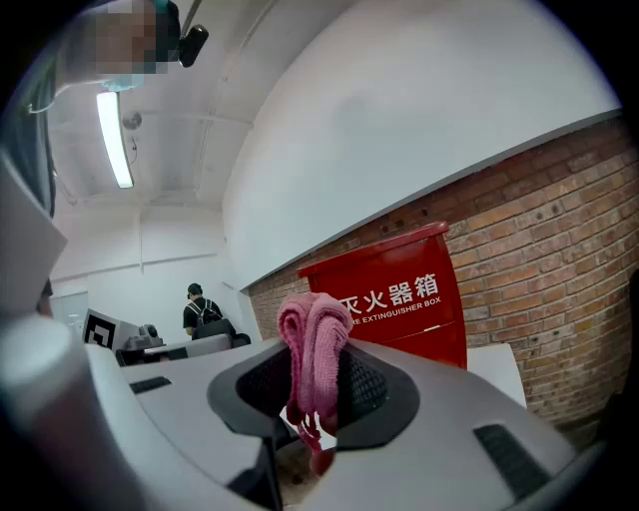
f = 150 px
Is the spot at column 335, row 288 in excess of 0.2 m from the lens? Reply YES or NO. YES.
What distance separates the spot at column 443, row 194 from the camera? 0.473 m.
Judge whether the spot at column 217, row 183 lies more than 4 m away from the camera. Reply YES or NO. NO.
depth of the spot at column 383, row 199 0.538 m.
